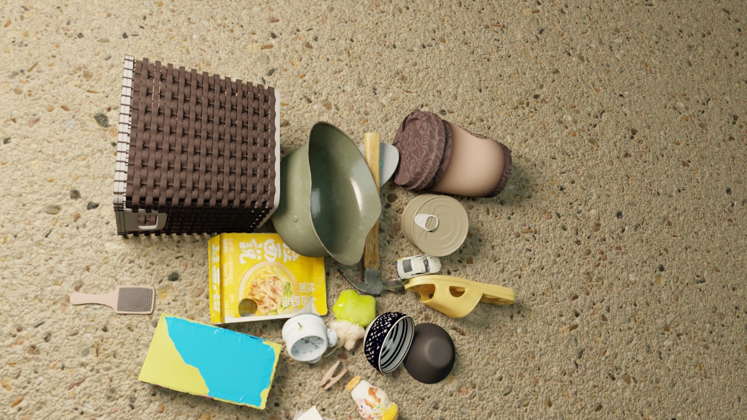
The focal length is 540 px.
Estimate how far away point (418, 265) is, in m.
1.13
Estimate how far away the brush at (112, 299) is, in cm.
94.1
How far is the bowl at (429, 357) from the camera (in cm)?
109.6
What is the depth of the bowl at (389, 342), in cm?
105.0
